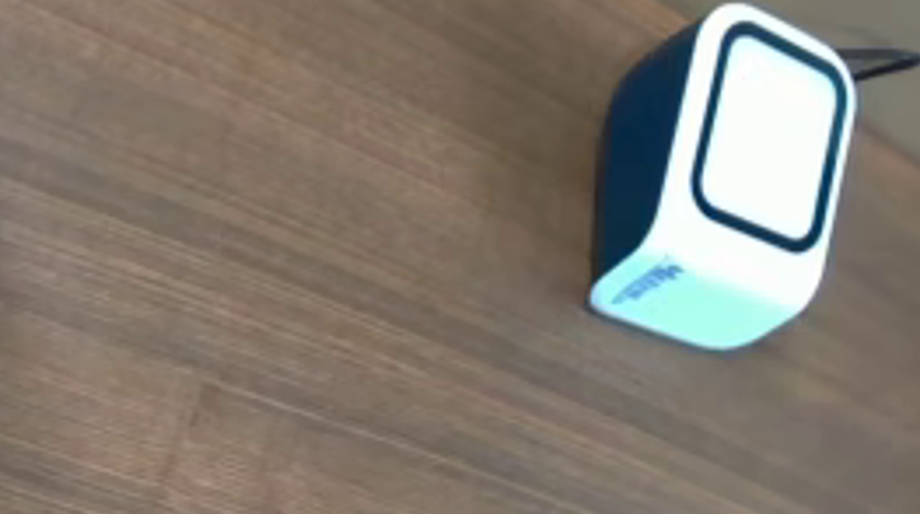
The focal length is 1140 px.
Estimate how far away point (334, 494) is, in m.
0.397
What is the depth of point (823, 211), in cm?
47.5
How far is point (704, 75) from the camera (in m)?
0.452
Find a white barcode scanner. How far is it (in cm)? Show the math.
Pixel: (736, 103)
Endpoints: (653, 331), (790, 25)
Apparent size = √((790 - 653)² + (331 - 25)²) = 335 px
Real size ≈ 14.0 cm
Distance = focal length × real size / apparent size = 1140 × 14.0 / 335 = 47.6 cm
